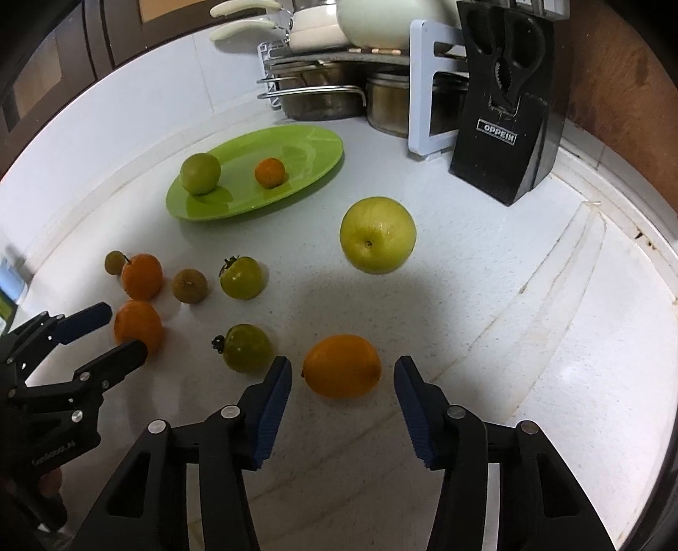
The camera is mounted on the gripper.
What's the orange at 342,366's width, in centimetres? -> 3.7 centimetres.
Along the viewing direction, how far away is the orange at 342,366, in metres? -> 0.116 metres.
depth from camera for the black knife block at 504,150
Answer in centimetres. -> 18.4 centimetres.
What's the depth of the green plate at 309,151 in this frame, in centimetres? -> 28.6 centimetres.
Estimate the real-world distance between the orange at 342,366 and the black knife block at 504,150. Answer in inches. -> 9.2 inches.
